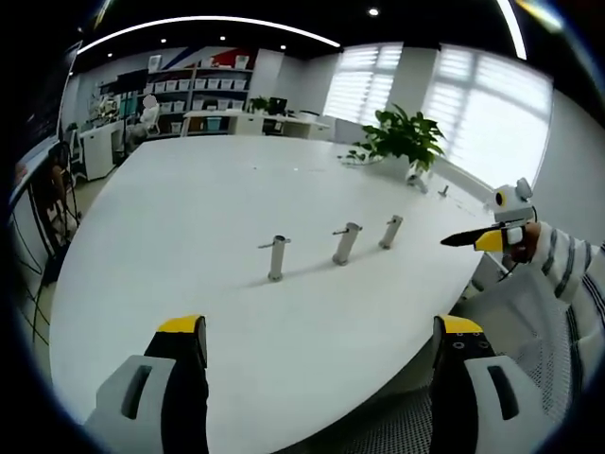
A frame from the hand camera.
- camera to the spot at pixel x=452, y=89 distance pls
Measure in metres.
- 1.631 metres
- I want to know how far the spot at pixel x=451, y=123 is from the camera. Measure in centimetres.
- 181.2 centimetres
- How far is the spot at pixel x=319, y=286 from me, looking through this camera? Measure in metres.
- 0.257 metres
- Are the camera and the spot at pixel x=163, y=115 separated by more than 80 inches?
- yes
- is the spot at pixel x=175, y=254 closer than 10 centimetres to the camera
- no
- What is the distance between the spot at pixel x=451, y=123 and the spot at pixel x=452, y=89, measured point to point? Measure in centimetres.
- 51.7 centimetres
